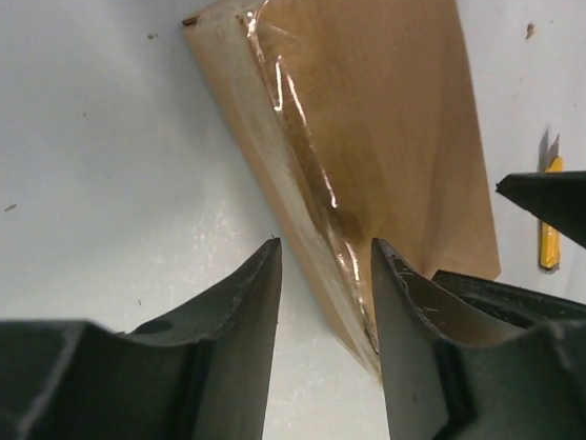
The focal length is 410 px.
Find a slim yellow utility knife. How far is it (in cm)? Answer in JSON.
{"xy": [549, 250], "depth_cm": 39.4}
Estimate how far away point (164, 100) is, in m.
0.14
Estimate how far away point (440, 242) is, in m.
0.19
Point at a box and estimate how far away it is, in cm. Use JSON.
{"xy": [334, 63], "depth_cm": 13.6}
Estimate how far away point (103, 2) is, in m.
0.12
